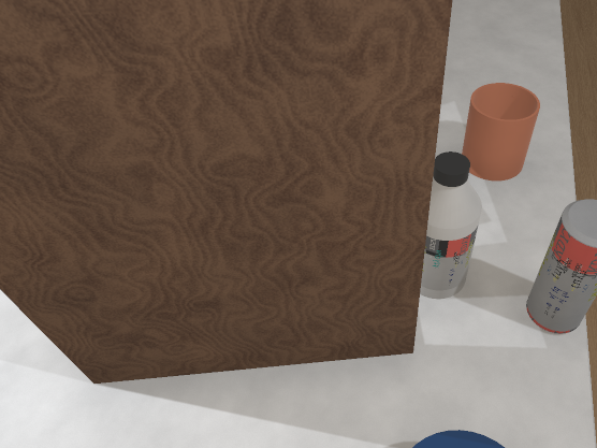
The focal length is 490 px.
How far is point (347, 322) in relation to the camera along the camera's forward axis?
1.329 feet

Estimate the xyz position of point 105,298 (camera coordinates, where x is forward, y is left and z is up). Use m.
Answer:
(0.375, 0.136, -0.053)

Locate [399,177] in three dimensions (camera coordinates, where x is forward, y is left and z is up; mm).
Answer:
(289, -61, 28)

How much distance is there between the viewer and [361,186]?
0.294 m

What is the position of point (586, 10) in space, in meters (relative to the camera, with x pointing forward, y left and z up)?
(2.239, -1.390, 1.038)

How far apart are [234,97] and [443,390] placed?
310 millimetres

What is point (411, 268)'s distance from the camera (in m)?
0.352

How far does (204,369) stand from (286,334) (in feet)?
0.302

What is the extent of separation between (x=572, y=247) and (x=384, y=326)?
0.165 m

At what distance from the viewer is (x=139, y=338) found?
0.416 metres

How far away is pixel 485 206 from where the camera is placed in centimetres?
56.0

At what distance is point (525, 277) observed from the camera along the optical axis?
0.485 m

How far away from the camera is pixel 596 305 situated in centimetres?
116.4

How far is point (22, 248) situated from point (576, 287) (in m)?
0.405

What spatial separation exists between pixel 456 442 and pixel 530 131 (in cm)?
37.1

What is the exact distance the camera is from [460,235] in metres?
0.413

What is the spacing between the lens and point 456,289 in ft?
1.566
